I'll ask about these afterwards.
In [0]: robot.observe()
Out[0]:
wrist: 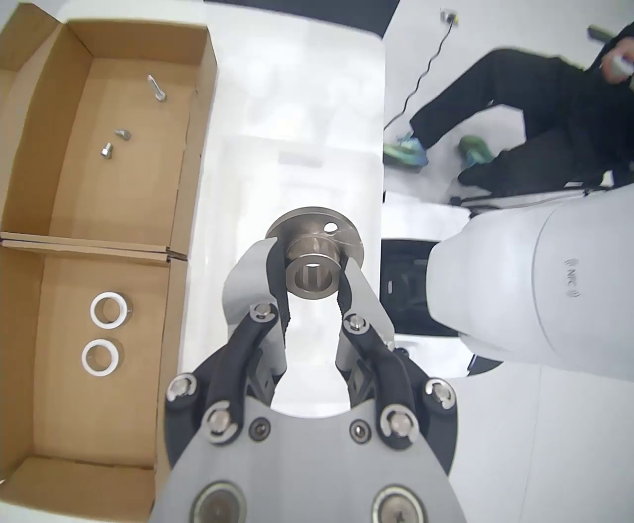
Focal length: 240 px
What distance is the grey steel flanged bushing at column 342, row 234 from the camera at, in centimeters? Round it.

About 13 cm

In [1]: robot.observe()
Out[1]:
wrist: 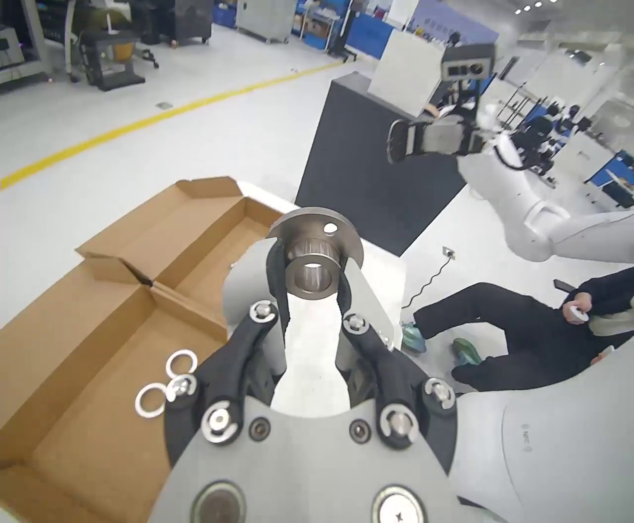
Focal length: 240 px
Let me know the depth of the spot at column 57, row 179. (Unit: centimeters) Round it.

About 141 cm

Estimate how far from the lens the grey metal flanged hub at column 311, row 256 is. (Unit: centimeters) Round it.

About 12 cm

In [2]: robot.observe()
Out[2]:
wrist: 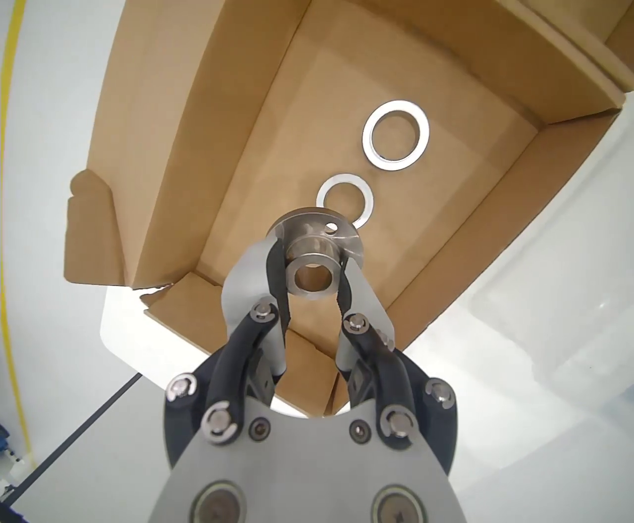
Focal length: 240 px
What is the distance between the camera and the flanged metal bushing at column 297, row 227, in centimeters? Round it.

About 12 cm

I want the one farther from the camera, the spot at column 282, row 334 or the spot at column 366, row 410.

The spot at column 282, row 334

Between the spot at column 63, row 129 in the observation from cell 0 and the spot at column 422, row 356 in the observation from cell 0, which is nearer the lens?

The spot at column 63, row 129 in the observation from cell 0

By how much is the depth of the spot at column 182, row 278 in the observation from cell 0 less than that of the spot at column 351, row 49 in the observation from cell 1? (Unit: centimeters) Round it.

533 cm

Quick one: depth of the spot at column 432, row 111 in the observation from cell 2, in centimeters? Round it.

About 18 cm

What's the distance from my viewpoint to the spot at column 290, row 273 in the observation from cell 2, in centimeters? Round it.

About 12 cm

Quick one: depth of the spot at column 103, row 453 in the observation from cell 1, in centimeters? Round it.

About 31 cm

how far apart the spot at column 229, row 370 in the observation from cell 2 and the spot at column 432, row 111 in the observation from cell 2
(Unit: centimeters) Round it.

About 22 cm

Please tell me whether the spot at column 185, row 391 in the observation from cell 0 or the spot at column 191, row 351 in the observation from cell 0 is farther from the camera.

The spot at column 191, row 351 in the observation from cell 0

